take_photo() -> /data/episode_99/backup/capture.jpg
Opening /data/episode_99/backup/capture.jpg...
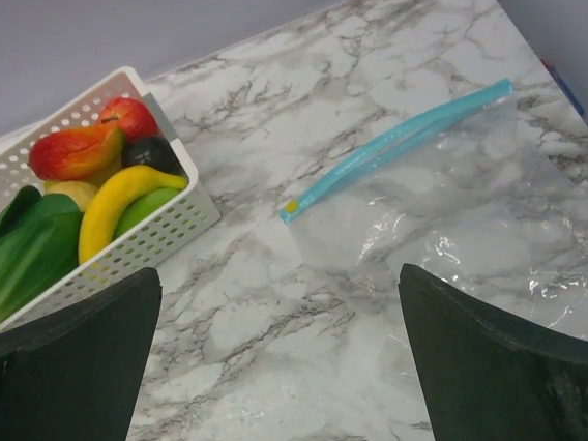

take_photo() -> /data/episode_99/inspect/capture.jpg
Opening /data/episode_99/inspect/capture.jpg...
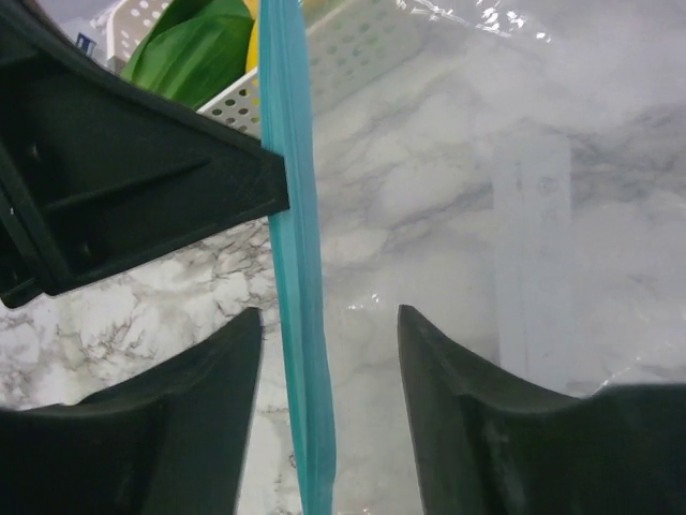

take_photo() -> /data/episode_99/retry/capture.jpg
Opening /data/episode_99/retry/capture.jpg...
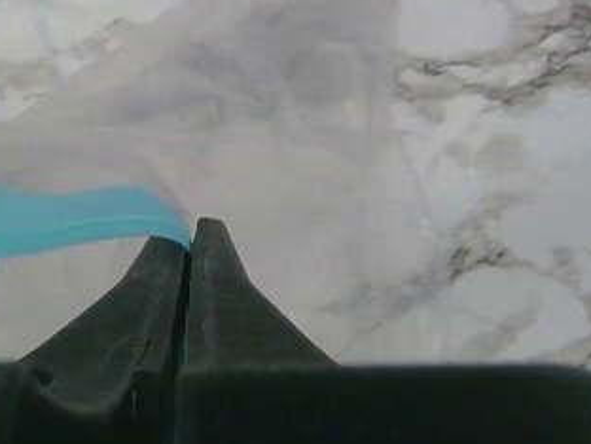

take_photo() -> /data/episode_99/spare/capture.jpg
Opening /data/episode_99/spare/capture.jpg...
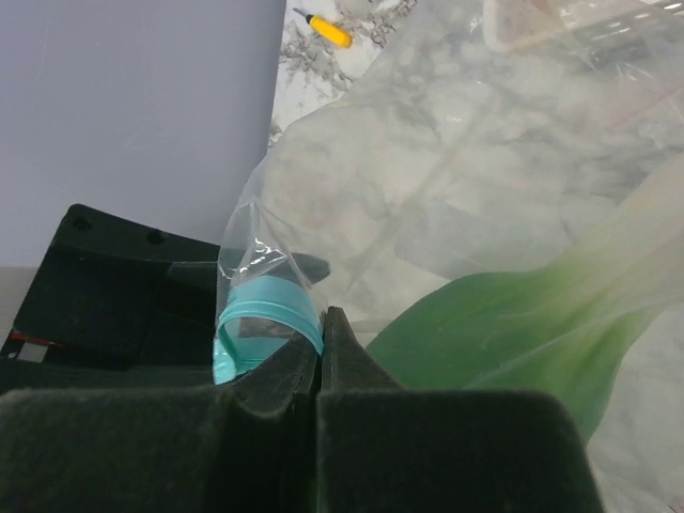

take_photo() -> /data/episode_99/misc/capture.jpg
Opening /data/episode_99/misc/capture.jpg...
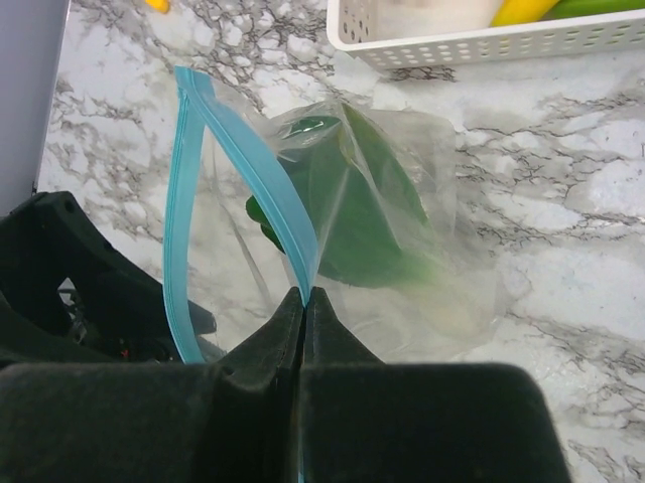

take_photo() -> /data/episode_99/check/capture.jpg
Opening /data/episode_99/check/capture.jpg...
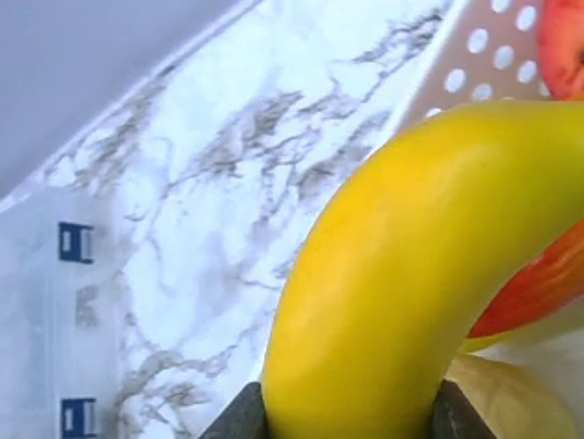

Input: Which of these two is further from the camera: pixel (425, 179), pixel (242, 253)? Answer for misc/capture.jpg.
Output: Pixel (242, 253)
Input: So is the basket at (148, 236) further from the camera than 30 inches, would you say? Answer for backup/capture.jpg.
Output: No
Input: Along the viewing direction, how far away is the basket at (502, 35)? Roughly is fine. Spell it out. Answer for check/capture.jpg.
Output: Ten inches
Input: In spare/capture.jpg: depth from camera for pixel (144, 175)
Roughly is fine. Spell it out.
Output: Twenty-seven inches
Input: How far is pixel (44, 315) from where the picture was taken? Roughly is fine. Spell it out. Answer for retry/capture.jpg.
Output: Thirteen inches
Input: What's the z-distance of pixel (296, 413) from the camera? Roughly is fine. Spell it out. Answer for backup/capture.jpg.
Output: Fourteen inches
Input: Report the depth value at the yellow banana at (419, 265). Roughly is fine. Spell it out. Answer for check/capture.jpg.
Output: Four inches
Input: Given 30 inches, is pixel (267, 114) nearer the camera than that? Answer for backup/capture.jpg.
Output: Yes
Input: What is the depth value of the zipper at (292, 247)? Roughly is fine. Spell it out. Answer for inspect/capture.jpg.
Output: Six inches
